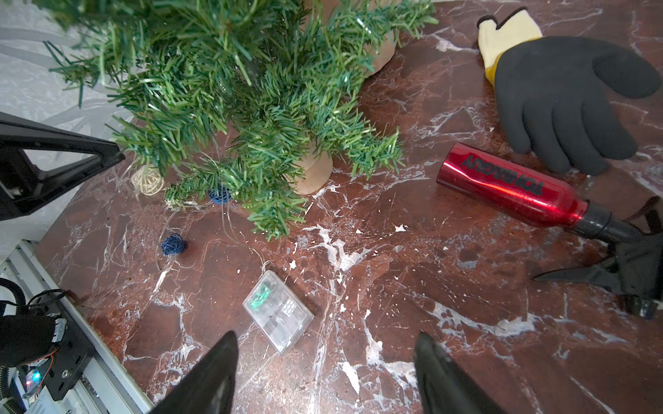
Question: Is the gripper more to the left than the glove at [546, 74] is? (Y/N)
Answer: Y

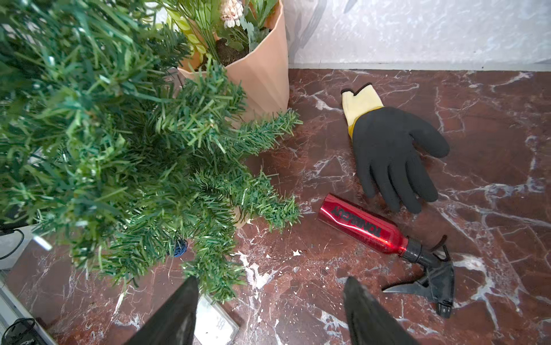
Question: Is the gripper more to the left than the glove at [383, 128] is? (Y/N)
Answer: Y

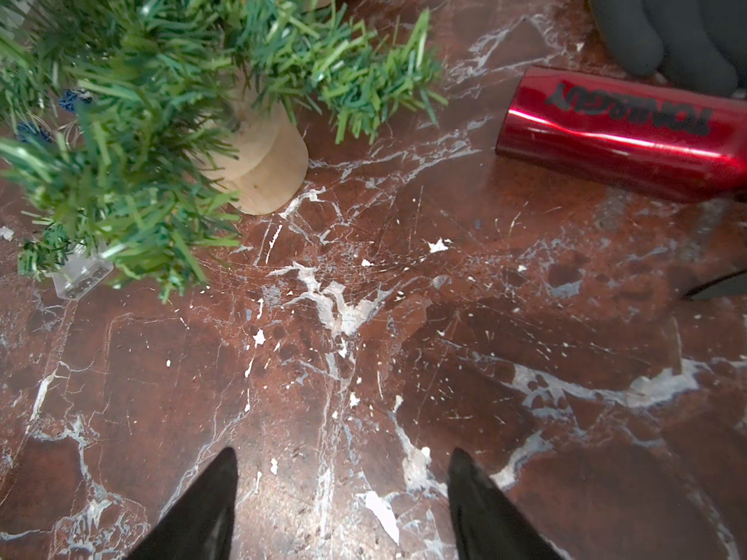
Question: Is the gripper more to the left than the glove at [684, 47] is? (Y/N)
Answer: Y

